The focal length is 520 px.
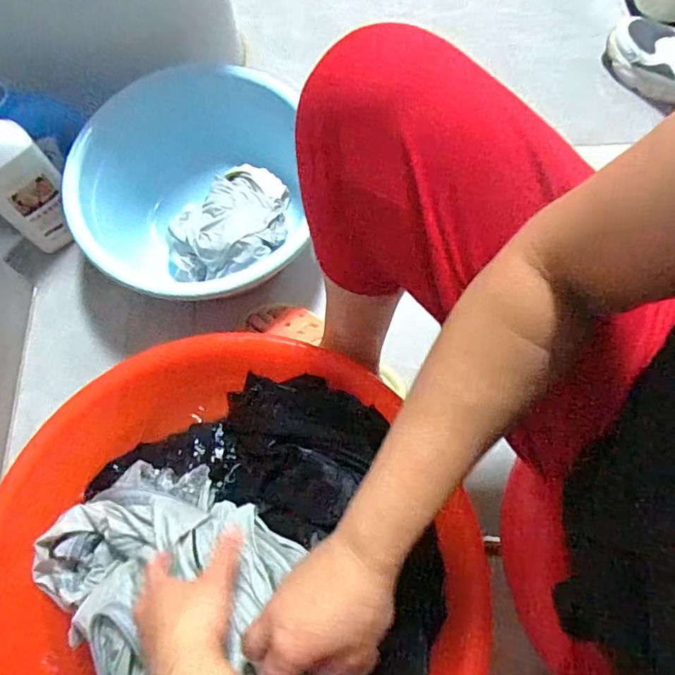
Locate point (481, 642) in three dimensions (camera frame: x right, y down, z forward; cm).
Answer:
(14.3, 30.3, 52.6)

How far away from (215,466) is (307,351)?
0.184 m

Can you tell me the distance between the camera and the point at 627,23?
0.902 metres

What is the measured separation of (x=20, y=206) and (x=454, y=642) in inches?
29.68

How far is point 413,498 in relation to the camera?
1.071 feet

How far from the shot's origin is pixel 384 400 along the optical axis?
0.581 m

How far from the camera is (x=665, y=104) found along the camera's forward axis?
863 mm

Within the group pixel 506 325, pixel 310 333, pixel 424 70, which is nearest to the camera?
pixel 506 325

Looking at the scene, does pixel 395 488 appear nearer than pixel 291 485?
Yes

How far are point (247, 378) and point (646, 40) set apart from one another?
88.0 cm

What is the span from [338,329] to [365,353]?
43 millimetres

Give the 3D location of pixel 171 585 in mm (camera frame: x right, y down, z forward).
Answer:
(-125, 186, 386)

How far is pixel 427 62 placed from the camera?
0.345 metres

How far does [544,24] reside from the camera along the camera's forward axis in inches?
36.74

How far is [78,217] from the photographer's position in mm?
648

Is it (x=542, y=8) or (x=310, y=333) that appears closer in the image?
(x=310, y=333)

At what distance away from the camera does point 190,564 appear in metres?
0.477

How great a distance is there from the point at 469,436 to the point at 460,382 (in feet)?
0.111

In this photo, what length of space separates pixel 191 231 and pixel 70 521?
38.7 centimetres

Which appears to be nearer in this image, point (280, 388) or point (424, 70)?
point (424, 70)

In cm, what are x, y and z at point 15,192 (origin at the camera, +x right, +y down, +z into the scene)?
(-43.1, -19.4, 67.0)

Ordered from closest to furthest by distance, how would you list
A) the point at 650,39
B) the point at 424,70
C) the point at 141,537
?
1. the point at 424,70
2. the point at 141,537
3. the point at 650,39

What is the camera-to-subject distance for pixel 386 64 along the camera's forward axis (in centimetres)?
34.7
